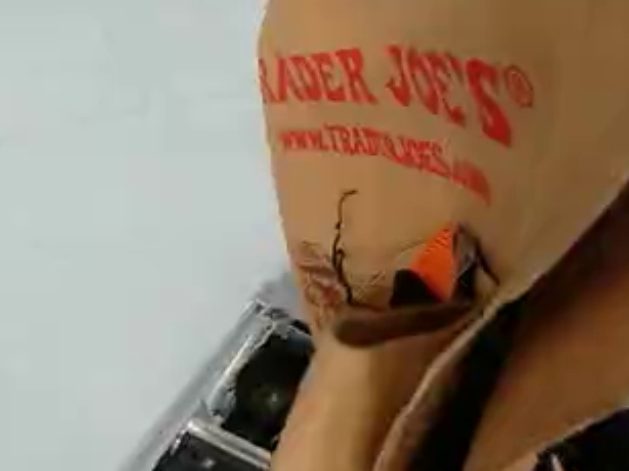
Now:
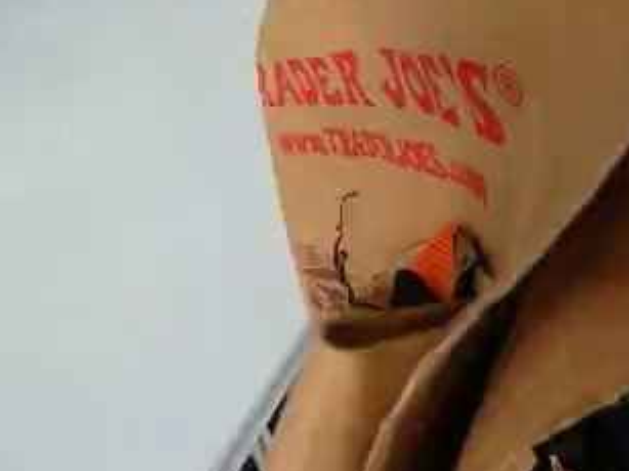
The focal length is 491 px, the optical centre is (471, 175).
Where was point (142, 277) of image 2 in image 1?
[9, 252]
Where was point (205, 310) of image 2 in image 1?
[79, 305]
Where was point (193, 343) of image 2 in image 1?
[56, 339]
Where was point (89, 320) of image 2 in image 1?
out of view
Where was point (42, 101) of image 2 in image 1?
out of view
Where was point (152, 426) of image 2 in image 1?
out of view
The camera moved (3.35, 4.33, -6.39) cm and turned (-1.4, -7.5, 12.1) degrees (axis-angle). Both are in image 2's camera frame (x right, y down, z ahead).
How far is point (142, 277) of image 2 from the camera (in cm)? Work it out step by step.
Same point in image 1: (9, 252)
Lens distortion: too large to triangulate
Depth by eye ~ 82.1 cm
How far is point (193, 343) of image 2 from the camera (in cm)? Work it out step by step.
Same point in image 1: (56, 339)
Lens distortion: too large to triangulate
Depth by eye ~ 84.6 cm
